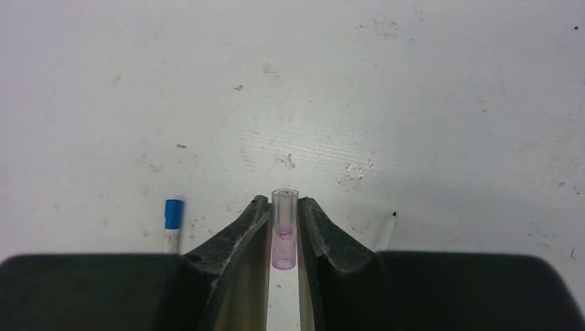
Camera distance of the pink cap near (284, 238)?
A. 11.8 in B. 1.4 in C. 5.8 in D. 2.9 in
C. 5.8 in

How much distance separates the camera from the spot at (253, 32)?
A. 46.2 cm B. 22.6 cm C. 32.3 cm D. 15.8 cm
C. 32.3 cm

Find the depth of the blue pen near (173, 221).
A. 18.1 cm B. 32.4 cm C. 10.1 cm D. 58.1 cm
B. 32.4 cm

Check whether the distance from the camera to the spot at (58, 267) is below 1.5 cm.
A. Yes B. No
B. No

